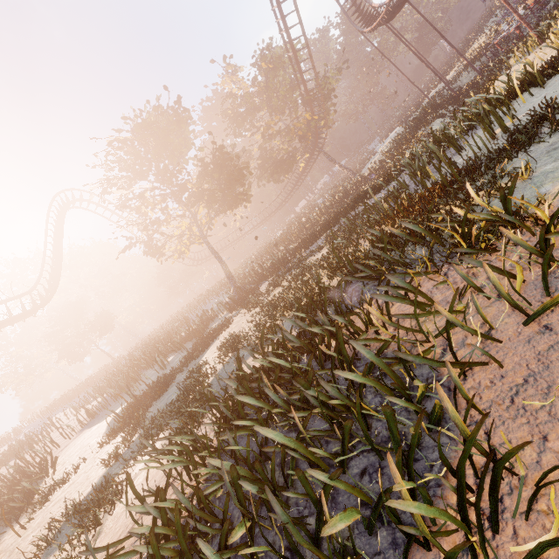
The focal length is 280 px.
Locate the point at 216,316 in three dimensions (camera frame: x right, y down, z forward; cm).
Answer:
(-460, 270, 2031)

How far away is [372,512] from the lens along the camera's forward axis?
6.76 ft

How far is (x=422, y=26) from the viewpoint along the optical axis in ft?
186

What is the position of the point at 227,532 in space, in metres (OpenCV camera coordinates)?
(-0.51, 2.49, 2.75)

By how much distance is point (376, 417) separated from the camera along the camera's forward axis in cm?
296

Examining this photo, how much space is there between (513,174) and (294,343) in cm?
491

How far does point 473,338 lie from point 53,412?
1754 inches

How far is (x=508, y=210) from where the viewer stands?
3824 mm

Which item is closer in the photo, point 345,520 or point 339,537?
point 345,520

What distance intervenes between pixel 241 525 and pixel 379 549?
4.04ft

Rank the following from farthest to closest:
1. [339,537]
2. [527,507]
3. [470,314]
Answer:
[470,314] > [339,537] > [527,507]

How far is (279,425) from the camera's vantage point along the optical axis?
3.90 metres

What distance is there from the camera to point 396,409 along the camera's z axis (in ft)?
9.34

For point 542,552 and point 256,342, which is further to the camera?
point 256,342

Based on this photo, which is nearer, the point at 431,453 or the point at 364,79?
the point at 431,453

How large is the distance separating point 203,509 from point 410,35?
98.4 m

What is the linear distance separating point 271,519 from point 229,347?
753 centimetres

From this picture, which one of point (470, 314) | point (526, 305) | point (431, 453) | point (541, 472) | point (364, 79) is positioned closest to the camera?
point (541, 472)

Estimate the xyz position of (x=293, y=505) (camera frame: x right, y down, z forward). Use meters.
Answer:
(0.15, 2.27, 2.81)

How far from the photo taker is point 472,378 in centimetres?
251

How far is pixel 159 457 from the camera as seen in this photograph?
4.27 m

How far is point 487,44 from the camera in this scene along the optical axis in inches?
1077

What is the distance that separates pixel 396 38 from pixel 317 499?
304ft
